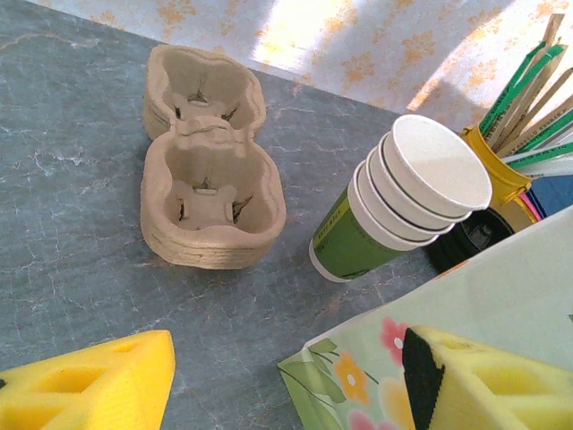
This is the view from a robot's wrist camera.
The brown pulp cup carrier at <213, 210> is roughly 9.9 centimetres across.
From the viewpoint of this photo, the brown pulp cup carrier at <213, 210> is 30.1 centimetres away.
